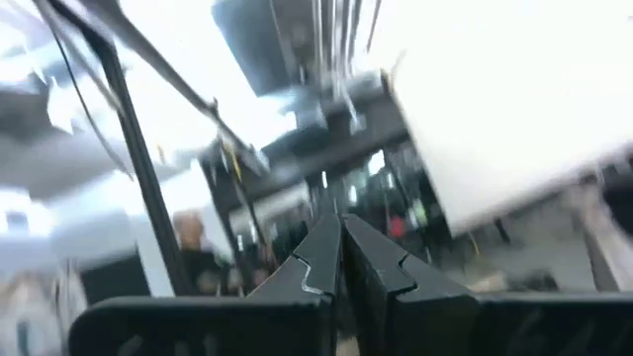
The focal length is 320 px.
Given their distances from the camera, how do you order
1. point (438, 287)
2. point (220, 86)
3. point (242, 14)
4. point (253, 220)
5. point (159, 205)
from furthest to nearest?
point (253, 220), point (220, 86), point (242, 14), point (159, 205), point (438, 287)

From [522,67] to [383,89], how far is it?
4968mm

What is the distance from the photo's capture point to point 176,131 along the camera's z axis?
3412 millimetres

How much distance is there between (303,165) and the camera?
15.589 ft

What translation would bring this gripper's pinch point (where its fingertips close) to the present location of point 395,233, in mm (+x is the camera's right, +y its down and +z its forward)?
(991, 688, 3914)

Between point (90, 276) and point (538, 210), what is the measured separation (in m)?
5.240

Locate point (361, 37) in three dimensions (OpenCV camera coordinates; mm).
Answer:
(535, -1608, 3687)

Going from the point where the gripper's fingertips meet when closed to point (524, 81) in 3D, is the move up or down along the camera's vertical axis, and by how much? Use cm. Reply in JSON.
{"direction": "up", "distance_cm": 10.2}

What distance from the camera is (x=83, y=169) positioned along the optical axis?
128.02 inches

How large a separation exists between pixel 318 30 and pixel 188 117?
162.9 cm

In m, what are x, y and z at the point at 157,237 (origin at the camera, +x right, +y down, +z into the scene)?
(-0.381, 0.147, 0.777)

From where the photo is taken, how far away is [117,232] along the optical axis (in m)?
3.212

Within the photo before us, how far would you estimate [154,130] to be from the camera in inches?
128.31

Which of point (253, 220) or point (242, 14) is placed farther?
point (253, 220)

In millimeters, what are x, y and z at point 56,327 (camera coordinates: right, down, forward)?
(-1905, 1113, 2356)

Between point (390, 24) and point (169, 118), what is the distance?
8.652ft

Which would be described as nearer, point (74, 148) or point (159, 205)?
point (159, 205)

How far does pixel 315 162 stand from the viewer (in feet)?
15.666

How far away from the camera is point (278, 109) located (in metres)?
4.186

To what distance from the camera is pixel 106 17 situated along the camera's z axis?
1800 millimetres

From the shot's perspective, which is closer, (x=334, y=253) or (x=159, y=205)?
(x=334, y=253)

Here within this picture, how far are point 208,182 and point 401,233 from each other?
2.525 metres

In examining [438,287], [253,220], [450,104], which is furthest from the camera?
[253,220]

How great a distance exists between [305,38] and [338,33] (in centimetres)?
39.3

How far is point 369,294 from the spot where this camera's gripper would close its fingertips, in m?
0.034

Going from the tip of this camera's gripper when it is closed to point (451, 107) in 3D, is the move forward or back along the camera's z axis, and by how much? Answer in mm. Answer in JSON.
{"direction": "forward", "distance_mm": 219}

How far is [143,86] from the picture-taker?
9.034 ft
